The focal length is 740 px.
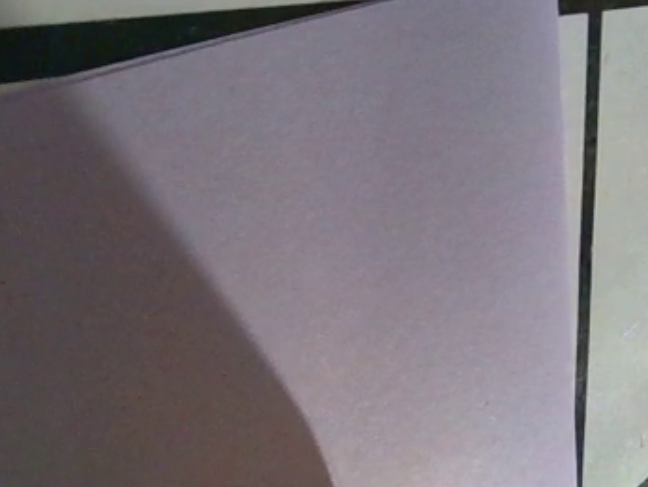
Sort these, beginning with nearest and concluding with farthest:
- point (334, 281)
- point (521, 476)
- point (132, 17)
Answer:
1. point (132, 17)
2. point (334, 281)
3. point (521, 476)

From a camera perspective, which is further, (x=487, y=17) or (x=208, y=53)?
(x=487, y=17)

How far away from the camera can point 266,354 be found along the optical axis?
79 millimetres

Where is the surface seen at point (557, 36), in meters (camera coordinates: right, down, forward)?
(0.033, -0.029, 0.103)

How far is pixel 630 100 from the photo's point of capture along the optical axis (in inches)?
4.70

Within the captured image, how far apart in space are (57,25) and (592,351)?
0.103 metres

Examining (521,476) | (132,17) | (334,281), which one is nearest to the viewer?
(132,17)

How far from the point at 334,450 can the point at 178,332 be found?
28 mm

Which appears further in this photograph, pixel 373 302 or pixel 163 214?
pixel 373 302

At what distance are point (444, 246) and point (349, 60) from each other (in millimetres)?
28

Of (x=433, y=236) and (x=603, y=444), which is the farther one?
(x=603, y=444)

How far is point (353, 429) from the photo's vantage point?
0.090m

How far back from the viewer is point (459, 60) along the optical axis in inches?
3.57

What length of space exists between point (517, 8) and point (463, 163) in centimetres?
2.2

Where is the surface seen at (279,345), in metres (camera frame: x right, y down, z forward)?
(-0.005, 0.011, 0.080)

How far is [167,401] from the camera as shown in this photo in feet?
0.236

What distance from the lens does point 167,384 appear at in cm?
7.2

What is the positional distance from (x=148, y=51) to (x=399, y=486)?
0.213ft

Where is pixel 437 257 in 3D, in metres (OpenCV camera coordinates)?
(0.015, 0.002, 0.095)

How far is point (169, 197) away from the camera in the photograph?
68mm

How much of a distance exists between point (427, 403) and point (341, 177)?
0.036 meters

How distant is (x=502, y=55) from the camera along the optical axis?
9.6cm

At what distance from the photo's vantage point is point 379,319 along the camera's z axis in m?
0.090
